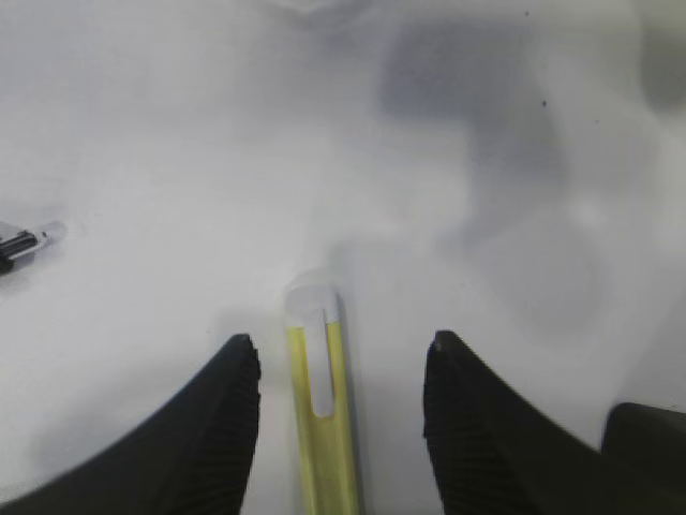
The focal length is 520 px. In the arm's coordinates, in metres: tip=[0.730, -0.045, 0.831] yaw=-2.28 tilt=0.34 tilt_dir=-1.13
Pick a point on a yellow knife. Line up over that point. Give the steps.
Yellow knife: pixel (322, 418)
Going straight down, the gripper lands at: (322, 313)
Gap right in the picture ≈ -0.002 m
Gap up in the picture ≈ -0.029 m
Picture right, in the arm's axes = (cos(yaw), sin(yaw)) = (cos(-2.28), sin(-2.28)) = (-0.651, -0.759)
Picture up, in the arm's axes = (-sin(yaw), cos(yaw)) = (0.759, -0.651)
Move = gap right · picture right + gap up · picture up = -0.002 · (-0.651, -0.759) + (-0.029) · (0.759, -0.651) = (-0.021, 0.020) m
Target = tip + move = (0.730, -0.045) + (-0.021, 0.020) = (0.709, -0.025) m
Length of the move = √((-0.021)² + 0.020²) = 0.029 m
Lined up before the move (within 0.02 m)? 0.029 ≥ 0.02, so no
